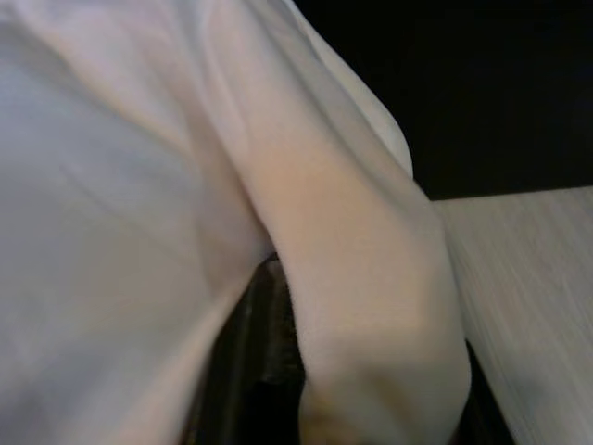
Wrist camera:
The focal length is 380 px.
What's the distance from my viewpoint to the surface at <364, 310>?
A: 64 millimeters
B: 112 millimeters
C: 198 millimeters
A
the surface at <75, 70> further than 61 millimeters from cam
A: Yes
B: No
A
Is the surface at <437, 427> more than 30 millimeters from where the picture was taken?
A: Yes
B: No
A
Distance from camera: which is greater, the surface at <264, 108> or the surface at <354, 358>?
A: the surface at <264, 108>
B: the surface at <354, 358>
A
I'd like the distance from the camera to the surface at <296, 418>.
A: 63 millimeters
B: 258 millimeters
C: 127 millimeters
A
